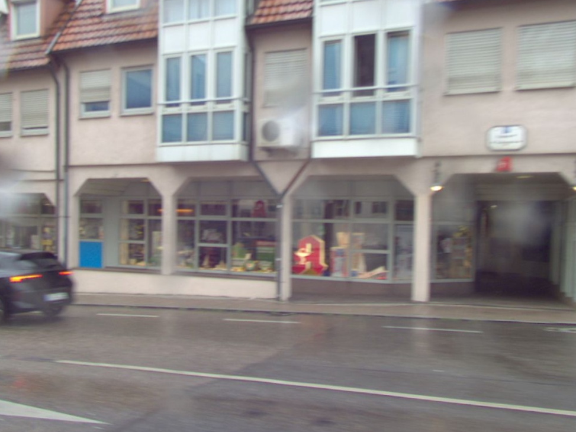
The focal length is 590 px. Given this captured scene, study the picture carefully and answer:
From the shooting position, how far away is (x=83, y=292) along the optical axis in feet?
34.1

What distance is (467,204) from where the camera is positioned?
736 inches

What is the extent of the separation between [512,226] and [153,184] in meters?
16.4

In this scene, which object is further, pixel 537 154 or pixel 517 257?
pixel 517 257

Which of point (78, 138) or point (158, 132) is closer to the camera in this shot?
point (158, 132)

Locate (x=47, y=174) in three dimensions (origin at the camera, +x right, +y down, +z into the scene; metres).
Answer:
(-6.99, -1.19, 16.57)

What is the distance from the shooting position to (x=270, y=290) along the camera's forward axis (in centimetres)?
1442

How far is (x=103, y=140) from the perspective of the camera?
627 inches

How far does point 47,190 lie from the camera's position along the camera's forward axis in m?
16.7

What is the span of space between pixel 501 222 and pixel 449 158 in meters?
15.4

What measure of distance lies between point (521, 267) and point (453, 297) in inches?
479

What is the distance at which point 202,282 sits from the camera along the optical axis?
15.0m

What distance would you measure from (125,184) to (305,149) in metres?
6.89

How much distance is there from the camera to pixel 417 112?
500 inches

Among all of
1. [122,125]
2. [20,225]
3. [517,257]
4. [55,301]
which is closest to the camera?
[55,301]

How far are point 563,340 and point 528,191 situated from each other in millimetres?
3960

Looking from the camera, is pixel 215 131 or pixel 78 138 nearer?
pixel 215 131

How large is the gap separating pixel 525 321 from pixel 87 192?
39.1 feet

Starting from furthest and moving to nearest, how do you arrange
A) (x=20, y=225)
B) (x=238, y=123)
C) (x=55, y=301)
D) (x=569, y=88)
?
(x=20, y=225), (x=238, y=123), (x=569, y=88), (x=55, y=301)

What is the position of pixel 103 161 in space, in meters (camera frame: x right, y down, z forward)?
(-5.10, -1.45, 15.90)

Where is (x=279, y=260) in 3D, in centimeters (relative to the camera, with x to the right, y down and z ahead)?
(-22, 104, 1414)

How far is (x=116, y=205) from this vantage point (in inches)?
728

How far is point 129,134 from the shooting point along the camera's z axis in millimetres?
15651
